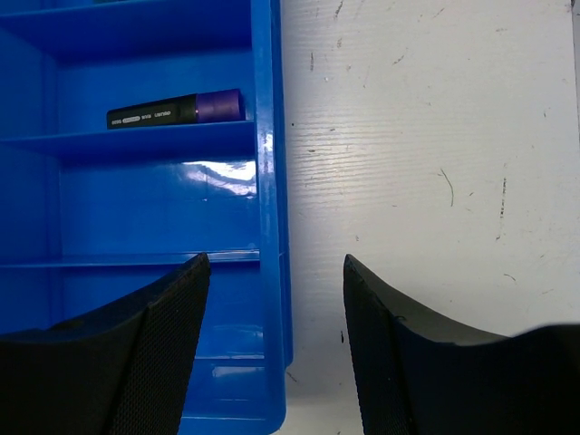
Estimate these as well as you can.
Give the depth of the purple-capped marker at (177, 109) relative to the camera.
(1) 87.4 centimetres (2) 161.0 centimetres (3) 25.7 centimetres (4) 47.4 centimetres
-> 3
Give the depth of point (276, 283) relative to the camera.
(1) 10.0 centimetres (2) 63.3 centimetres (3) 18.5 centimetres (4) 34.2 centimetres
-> 3
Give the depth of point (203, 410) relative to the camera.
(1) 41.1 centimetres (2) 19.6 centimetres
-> 2
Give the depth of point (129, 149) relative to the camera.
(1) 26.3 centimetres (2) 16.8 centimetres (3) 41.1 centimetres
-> 1
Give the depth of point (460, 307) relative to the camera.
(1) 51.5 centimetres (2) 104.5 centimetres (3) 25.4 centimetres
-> 3
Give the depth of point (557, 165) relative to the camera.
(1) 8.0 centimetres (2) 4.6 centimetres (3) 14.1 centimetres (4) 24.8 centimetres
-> 4
